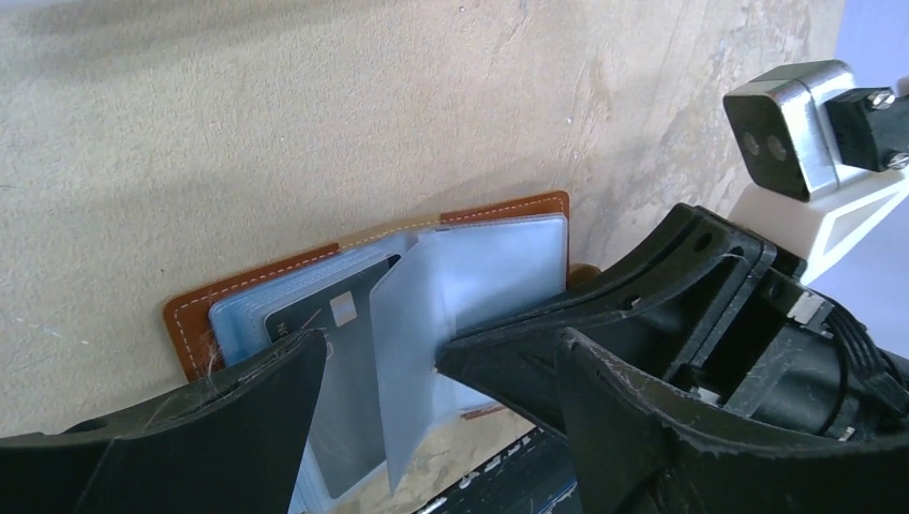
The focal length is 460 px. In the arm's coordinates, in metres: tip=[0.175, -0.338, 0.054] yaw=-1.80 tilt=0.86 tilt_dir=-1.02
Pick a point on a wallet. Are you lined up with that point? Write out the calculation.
Wallet: at (405, 286)
Spot straight below the gripper: (383, 309)
Gap right in the picture ≈ 0.010 m
Gap up in the picture ≈ 0.006 m
Picture right, in the arm's axes = (cos(yaw), sin(yaw)) = (cos(-1.80), sin(-1.80)) = (-0.227, -0.974)
Picture up, in the arm's axes = (-sin(yaw), cos(yaw)) = (0.974, -0.227)
Move = gap right * picture right + gap up * picture up = 0.010 * (-0.227, -0.974) + 0.006 * (0.974, -0.227) = (0.004, -0.011) m
New position = tip + move = (0.175, -0.338) + (0.004, -0.011) = (0.179, -0.349) m
Length of the move = sqrt(0.004^2 + (-0.011)^2) = 0.012 m
Lined up (within 0.02 m)? 0.012 < 0.02, so yes
